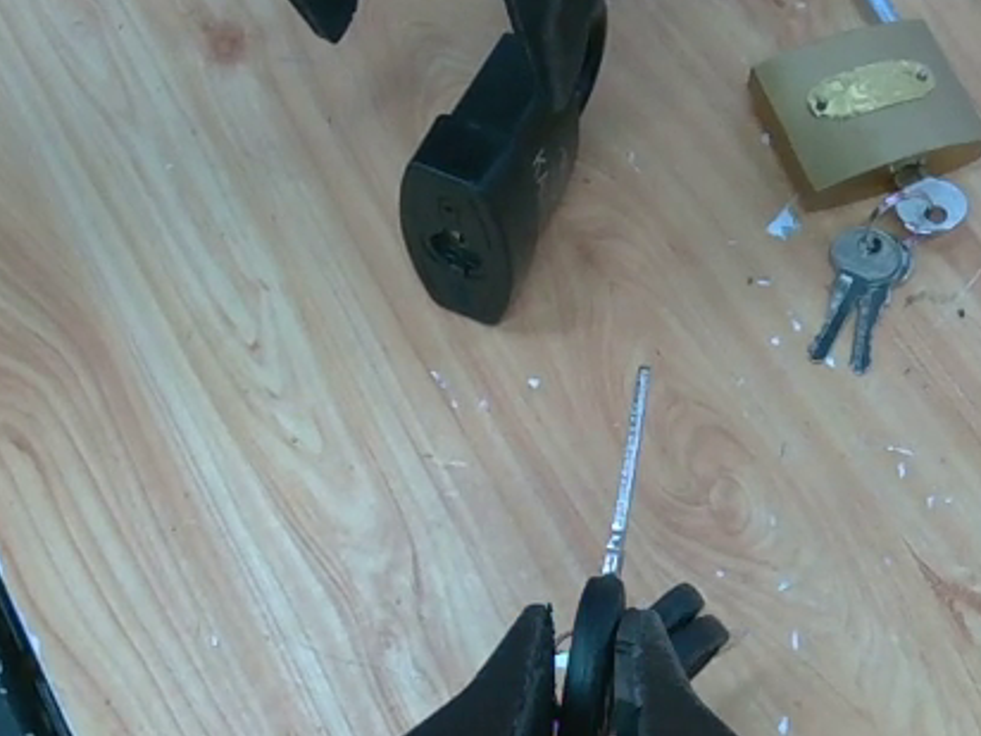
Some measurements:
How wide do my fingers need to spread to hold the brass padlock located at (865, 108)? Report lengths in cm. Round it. 6 cm.
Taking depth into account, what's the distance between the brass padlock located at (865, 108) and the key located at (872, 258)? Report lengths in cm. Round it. 4 cm.
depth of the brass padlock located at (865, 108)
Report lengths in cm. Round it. 28 cm.
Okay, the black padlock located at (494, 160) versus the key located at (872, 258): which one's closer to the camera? The black padlock.
